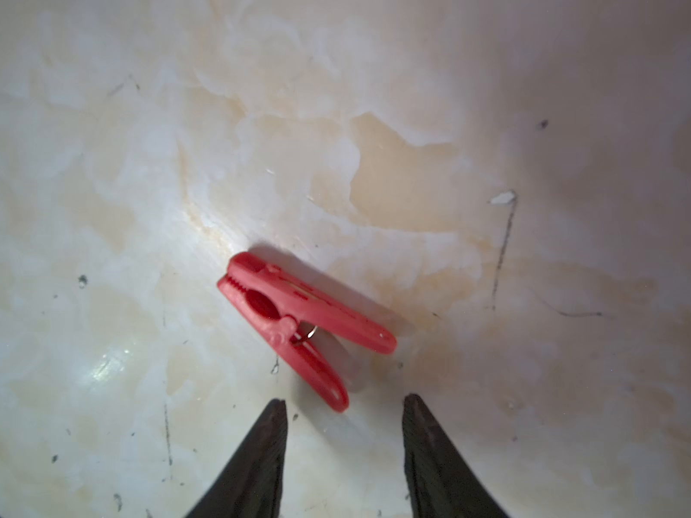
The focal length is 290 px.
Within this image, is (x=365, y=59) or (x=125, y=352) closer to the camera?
(x=365, y=59)

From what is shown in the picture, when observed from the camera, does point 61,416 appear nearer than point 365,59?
No

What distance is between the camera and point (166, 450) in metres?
0.12

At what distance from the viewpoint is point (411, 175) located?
3.51 inches

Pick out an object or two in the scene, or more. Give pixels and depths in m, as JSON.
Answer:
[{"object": "red pin", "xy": [295, 319], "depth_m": 0.092}]

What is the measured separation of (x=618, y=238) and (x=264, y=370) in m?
0.12

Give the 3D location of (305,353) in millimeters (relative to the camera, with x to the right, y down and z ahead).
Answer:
(-13, 29, 97)

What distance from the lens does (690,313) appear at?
9.0 cm

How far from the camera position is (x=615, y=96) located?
3.15 inches

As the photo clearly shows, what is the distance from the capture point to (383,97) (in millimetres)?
86

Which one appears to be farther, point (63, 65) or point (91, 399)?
point (91, 399)

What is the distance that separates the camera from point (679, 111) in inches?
3.13

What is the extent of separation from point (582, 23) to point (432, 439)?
11.2 centimetres

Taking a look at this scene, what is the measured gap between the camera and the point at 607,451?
10.1cm

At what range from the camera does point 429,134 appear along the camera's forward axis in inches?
3.41

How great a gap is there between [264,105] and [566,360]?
0.12m

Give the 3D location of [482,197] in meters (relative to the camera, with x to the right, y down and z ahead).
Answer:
(0.042, -0.018, 0.089)
